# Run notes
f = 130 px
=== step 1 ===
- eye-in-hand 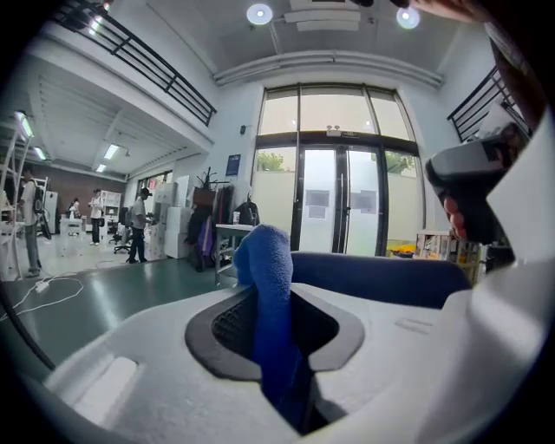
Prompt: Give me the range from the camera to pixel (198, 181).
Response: approximately 201 cm

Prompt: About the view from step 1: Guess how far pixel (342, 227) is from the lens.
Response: approximately 212 cm

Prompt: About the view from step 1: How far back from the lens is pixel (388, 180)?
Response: approximately 191 cm

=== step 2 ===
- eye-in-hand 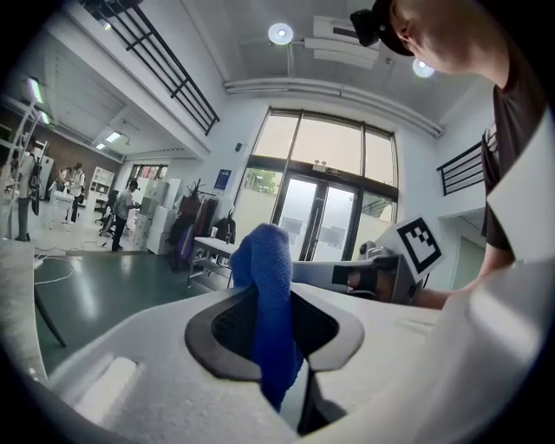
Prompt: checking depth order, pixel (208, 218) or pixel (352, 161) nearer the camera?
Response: pixel (208, 218)

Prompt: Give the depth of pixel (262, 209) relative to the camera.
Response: approximately 274 cm

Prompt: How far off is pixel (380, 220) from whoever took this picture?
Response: approximately 233 cm

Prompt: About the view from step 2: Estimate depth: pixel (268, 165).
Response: approximately 279 cm

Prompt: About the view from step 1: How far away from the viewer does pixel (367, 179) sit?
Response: approximately 204 cm

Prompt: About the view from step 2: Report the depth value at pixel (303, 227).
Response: approximately 254 cm

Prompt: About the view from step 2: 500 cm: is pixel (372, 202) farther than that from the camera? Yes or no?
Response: no

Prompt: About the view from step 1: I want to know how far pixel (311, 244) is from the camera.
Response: approximately 227 cm

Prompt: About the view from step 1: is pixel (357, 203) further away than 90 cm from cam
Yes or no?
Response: yes

